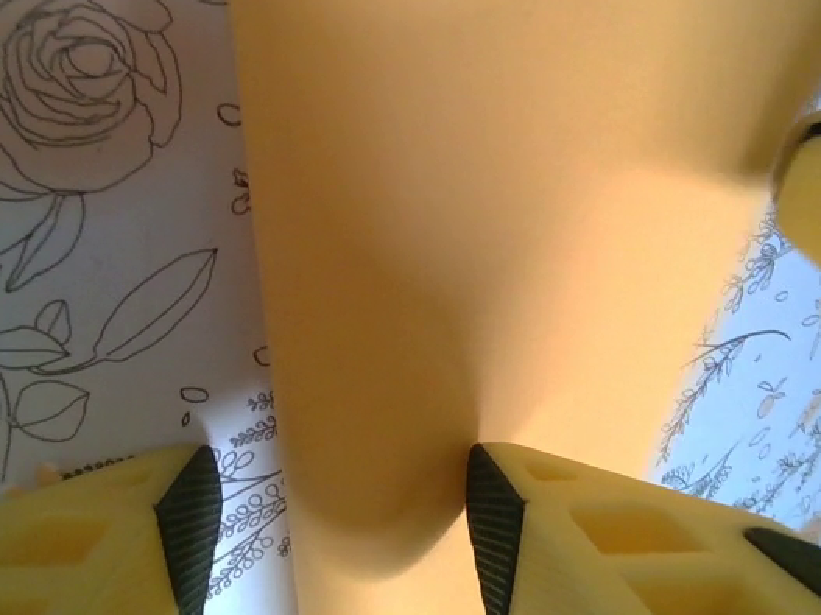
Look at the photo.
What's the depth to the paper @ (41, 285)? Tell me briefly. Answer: Measured from the camera, the paper @ (41, 285) is 7.4 centimetres away.
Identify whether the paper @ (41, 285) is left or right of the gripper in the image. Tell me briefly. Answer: To center on the paper @ (41, 285), the arm must translate left.
